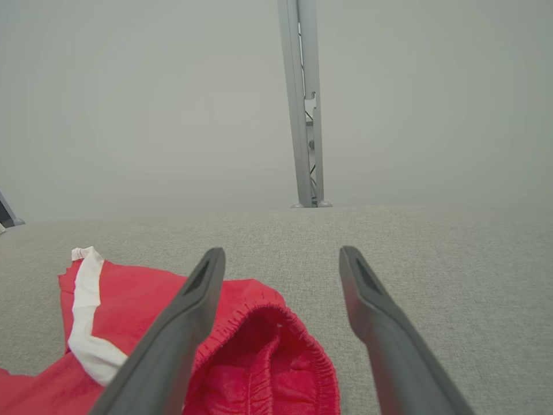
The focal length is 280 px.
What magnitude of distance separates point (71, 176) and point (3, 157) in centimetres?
22.7

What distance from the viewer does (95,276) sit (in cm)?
27.6

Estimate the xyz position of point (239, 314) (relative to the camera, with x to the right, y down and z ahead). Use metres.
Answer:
(-0.022, 0.065, 0.168)

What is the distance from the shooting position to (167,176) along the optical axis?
2.554 feet

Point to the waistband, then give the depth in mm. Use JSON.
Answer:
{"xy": [266, 339], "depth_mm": 182}

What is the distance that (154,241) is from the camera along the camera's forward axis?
0.387 metres

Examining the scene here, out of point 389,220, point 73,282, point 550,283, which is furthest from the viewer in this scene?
point 389,220

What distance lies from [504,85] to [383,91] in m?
0.229

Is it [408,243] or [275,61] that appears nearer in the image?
[408,243]

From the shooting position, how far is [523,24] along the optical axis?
515 millimetres

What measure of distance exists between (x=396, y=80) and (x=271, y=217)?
1.356 feet

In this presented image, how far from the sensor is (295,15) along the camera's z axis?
58.6 centimetres

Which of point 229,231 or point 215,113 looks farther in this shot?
point 215,113

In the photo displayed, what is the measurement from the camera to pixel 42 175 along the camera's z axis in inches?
33.37

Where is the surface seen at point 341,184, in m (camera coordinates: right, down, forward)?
(0.163, -0.058, 0.715)

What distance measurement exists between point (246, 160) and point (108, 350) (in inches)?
23.49

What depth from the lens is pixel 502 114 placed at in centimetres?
58.1

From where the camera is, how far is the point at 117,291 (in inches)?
9.75
